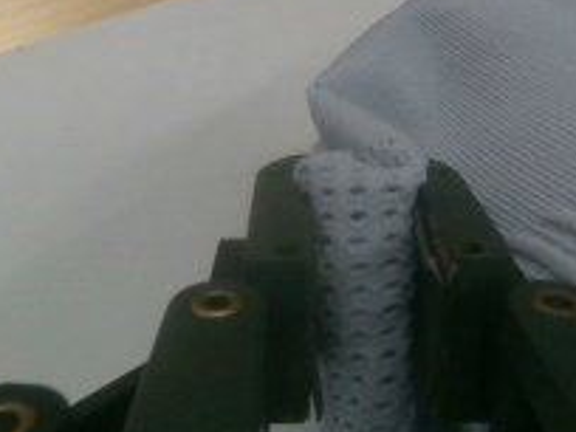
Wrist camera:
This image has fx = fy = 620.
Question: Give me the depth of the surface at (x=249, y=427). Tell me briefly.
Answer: It's about 5.5 cm away.

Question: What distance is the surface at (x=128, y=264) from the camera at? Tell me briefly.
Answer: Roughly 19.6 cm from the viewpoint.

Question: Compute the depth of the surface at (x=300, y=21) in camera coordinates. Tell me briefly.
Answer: I'd estimate 29.2 cm.

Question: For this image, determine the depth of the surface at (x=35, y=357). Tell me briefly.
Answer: 17.3 cm, roughly.

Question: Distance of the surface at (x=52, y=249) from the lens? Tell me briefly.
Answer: That's 19.5 cm.

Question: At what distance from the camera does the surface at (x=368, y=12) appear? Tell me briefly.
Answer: Close to 30.6 cm.

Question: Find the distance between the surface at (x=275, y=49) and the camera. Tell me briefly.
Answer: About 27.5 cm from the camera.

